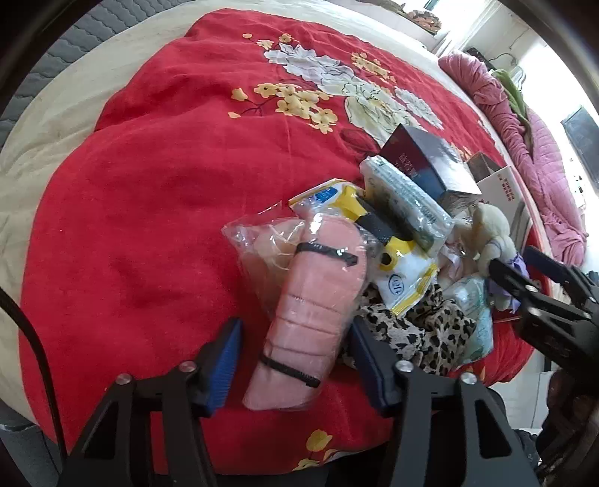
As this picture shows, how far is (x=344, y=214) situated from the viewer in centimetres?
14.1

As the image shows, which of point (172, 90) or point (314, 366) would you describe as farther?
point (172, 90)

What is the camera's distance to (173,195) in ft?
0.415

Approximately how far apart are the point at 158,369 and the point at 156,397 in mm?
48

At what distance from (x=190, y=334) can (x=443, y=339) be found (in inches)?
5.65

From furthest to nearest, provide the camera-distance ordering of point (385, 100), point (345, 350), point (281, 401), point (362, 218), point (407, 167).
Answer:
point (385, 100) > point (407, 167) > point (362, 218) > point (345, 350) > point (281, 401)

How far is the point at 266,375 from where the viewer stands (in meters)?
0.092

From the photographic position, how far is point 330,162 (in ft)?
0.596

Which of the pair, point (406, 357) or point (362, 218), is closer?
point (406, 357)

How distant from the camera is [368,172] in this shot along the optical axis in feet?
0.476

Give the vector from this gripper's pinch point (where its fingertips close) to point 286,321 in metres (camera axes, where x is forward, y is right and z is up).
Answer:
(-0.034, -0.004, 0.009)

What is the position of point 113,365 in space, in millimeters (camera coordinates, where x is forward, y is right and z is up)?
(88, -102, -58)

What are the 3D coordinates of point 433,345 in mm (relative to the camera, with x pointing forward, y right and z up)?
(108, 77, -47)

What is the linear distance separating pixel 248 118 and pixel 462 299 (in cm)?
22.8

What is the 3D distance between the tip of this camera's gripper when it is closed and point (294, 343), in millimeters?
35

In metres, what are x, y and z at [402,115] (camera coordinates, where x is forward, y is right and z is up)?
(0.263, 0.154, 0.215)

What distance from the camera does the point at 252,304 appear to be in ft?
0.418

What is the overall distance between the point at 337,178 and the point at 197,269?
5.08 inches

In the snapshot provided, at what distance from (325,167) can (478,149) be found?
43.8 cm

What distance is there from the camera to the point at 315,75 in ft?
0.807

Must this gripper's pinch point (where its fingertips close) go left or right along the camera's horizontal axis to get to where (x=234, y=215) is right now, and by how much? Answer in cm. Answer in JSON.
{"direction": "left", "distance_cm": 3.9}

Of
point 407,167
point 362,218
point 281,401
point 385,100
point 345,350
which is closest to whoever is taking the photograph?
point 281,401

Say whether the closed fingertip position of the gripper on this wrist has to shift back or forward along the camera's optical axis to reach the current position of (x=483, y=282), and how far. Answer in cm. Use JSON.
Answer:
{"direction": "forward", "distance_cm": 1.9}

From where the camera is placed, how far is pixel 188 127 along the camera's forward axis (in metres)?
0.142

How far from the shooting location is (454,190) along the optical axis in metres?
0.137

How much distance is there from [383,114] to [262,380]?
309mm

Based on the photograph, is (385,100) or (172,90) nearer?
(172,90)
